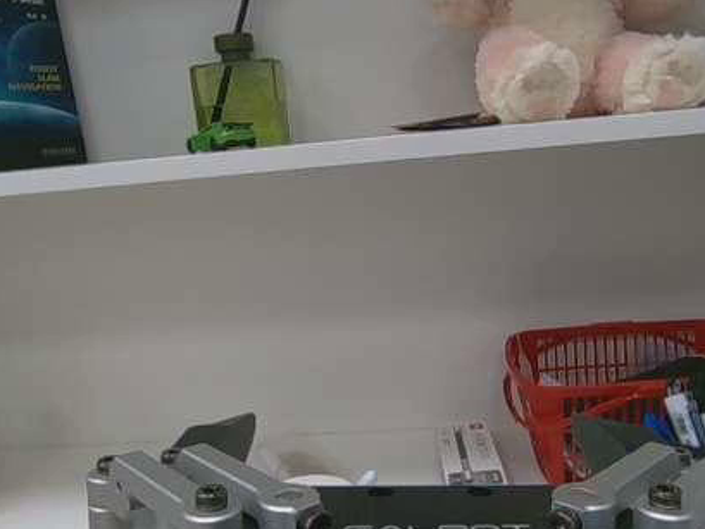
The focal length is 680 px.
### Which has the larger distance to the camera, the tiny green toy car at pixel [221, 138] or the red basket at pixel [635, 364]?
The red basket

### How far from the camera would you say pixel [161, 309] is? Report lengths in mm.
810 millimeters

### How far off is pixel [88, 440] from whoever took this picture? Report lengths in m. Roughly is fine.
0.86 meters

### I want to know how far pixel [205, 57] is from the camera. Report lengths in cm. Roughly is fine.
74 centimeters

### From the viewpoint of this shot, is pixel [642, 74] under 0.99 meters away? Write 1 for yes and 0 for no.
1

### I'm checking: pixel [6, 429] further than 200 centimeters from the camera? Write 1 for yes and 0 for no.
0

